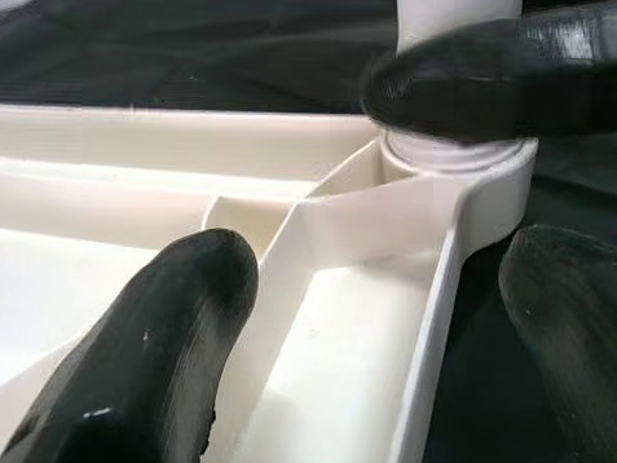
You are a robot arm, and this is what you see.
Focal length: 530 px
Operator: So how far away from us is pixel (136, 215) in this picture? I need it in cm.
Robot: It's 21.7 centimeters away.
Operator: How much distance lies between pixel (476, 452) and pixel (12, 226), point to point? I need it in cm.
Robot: The distance is about 21.8 centimeters.
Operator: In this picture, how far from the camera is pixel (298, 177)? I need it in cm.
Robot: About 23.8 centimeters from the camera.
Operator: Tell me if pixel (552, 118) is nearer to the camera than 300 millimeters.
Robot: yep
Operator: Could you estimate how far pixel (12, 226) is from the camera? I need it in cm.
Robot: Somewhere near 25.0 centimeters.
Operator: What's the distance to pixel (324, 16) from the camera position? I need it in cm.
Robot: Roughly 39.4 centimeters from the viewpoint.
